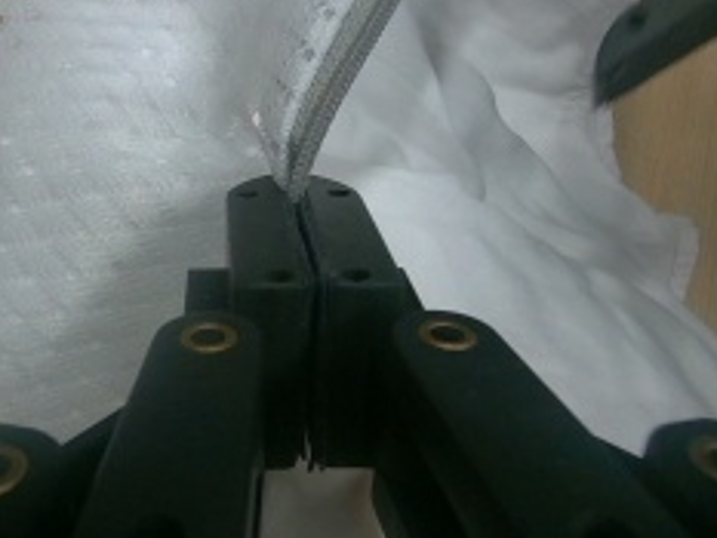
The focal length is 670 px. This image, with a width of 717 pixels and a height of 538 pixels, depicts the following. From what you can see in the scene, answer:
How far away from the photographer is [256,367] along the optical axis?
0.232 ft

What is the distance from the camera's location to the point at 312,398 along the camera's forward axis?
8.7 centimetres

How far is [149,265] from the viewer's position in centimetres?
15.0

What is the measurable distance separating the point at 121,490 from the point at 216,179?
4.41 inches

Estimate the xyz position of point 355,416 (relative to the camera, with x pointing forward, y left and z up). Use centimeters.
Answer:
(8.7, 0.1, -1.9)

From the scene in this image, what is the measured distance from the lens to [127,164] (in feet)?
0.503

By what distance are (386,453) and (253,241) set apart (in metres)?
0.033

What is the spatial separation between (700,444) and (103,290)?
0.383 ft

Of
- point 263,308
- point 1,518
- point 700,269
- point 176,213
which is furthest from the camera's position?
point 700,269

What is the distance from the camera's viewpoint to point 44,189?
0.468 feet

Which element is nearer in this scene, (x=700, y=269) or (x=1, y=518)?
(x=1, y=518)

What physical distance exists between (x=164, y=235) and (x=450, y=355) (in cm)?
9.7

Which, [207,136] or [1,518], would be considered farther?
[207,136]

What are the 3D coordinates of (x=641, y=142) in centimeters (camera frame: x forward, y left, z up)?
(26.9, -10.4, 4.7)

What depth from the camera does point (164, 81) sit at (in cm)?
16.0

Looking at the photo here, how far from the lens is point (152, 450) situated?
0.190 feet

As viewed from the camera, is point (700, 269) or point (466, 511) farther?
point (700, 269)

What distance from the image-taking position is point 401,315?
0.084 metres

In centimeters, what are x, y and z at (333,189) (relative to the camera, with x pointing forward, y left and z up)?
(11.6, 0.5, 1.4)

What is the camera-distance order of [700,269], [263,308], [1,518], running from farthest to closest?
[700,269], [263,308], [1,518]

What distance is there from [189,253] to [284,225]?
6.3 cm

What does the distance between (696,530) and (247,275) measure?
5.2 cm

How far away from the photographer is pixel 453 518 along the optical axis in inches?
2.63
